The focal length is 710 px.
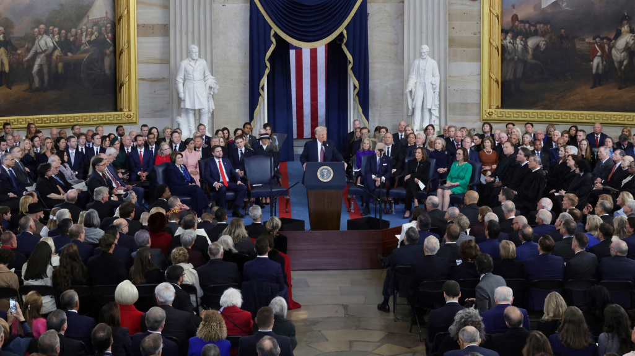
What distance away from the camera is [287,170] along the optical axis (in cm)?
1566

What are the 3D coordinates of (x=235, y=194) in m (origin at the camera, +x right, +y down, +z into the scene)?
(-1.38, 0.28, 12.02)

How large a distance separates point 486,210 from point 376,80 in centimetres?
819

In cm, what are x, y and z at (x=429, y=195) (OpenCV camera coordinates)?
(191, 30, 1222)

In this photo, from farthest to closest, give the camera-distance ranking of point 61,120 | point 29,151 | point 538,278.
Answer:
point 61,120
point 29,151
point 538,278

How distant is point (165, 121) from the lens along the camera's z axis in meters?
16.2

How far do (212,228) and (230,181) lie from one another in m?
3.44

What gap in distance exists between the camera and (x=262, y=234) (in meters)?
8.20

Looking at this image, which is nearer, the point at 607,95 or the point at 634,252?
the point at 634,252

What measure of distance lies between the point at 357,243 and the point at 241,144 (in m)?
3.62

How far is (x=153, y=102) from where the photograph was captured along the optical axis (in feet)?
53.1

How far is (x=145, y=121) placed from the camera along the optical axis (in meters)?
16.2

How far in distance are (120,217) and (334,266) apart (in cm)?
302

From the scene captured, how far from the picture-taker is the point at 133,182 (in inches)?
488

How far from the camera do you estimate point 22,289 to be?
679 centimetres

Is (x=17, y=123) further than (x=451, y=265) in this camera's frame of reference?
Yes

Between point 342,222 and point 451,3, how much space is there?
22.3ft

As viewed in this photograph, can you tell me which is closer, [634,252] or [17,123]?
[634,252]

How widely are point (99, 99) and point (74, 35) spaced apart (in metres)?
1.46

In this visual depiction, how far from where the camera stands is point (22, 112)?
14703mm

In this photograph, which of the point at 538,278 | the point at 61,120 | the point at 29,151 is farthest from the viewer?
the point at 61,120

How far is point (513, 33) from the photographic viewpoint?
15.9 metres

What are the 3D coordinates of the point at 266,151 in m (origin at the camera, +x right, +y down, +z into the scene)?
(-0.94, -0.48, 13.23)
